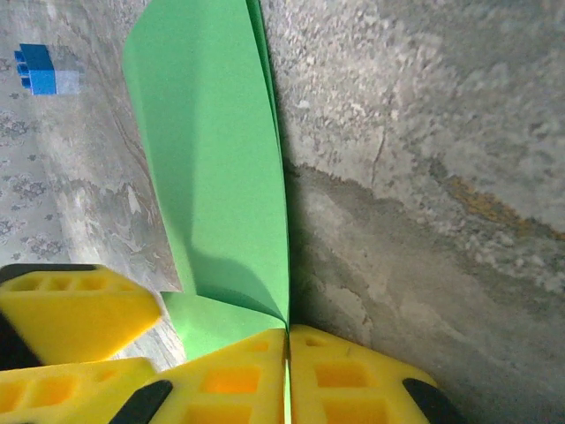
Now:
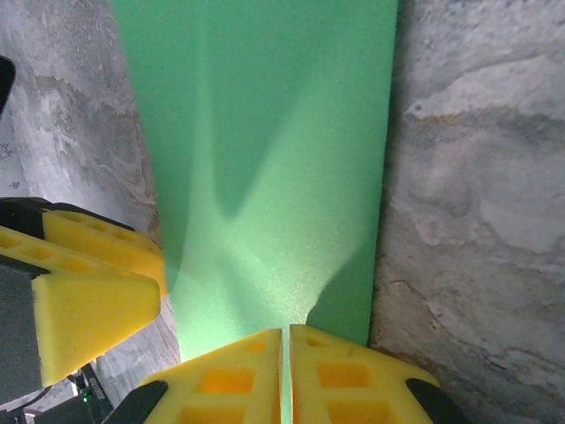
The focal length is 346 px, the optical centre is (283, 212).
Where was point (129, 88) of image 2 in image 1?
[117, 175]
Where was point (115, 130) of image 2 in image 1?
[115, 205]
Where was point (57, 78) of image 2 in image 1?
[82, 179]
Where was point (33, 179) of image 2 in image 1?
hidden
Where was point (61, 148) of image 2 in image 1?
[90, 231]
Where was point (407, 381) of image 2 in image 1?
on the gripper
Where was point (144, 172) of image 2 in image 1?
[132, 229]
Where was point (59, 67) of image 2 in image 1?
[82, 171]
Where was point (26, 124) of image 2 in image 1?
[68, 221]
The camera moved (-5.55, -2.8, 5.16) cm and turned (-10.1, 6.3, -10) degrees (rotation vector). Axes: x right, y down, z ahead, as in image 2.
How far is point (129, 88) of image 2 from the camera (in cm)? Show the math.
Match in image 1: (117, 175)
Lens distortion: small
Without the rotation = (117, 175) rotated by (10.1, -6.3, 10) degrees = (74, 72)
Parallax in x = 74 - 129 = -55 px
Pixels from centre = 74 - 283 = -209 px
Depth = (focal length * move right - pixels from centre * move ahead) / parallax = (346 * (-5.55) - (-209) * 5.16) / (-55) = (-1920.3 - (-1078.44)) / (-55) = -841.86 / (-55) = 15.3 cm
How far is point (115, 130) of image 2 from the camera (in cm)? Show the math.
Match in image 1: (115, 205)
Lens distortion: small
Without the rotation = (115, 205) rotated by (10.1, -6.3, 10) degrees = (69, 105)
Parallax in x = 69 - 115 = -46 px
Pixels from centre = 69 - 283 = -214 px
Depth = (focal length * move right - pixels from centre * move ahead) / parallax = (346 * (-5.55) - (-214) * 5.16) / (-46) = (-1920.3 - (-1104.24)) / (-46) = -816.06 / (-46) = 17.7 cm
